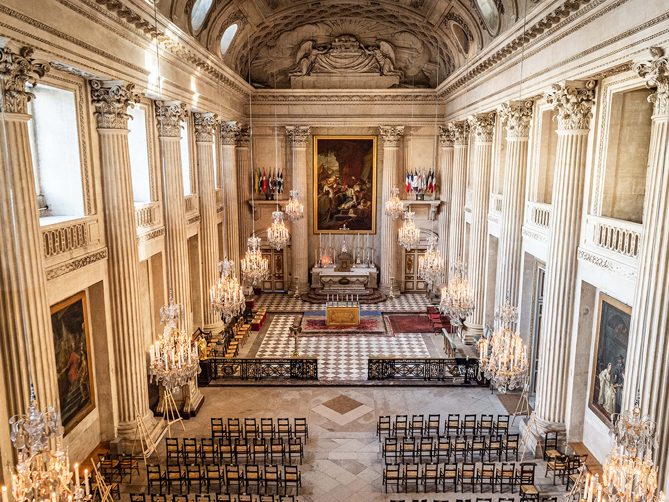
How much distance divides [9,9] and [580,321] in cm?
1055

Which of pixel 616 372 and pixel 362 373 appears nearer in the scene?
pixel 616 372

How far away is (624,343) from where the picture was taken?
8.76 metres

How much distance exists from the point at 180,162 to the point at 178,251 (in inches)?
90.5

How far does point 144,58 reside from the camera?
10602 mm

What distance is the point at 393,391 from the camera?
45.0 feet

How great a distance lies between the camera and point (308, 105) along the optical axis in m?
21.7

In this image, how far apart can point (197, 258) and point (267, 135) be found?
27.4ft

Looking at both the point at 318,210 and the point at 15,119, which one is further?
the point at 318,210

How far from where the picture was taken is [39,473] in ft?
17.4

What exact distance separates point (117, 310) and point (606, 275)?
914cm

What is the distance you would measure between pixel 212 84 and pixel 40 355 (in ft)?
35.5

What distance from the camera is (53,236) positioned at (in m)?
8.02

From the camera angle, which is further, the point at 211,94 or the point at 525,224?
the point at 211,94

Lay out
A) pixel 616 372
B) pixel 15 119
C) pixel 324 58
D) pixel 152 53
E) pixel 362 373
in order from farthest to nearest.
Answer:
pixel 324 58, pixel 362 373, pixel 152 53, pixel 616 372, pixel 15 119

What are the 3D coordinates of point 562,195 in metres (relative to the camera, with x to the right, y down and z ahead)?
(4.50, -1.10, 9.98)

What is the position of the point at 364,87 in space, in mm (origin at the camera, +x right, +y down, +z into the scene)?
(1289, -7070, 21812)

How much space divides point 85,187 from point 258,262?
6018 millimetres

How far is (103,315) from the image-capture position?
9633mm

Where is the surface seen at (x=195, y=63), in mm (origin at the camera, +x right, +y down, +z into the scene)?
(-3746, -5037, 13594)

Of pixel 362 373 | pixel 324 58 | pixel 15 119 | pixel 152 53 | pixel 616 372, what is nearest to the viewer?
pixel 15 119

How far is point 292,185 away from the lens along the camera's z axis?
22.5 metres

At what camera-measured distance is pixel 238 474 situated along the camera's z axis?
349 inches
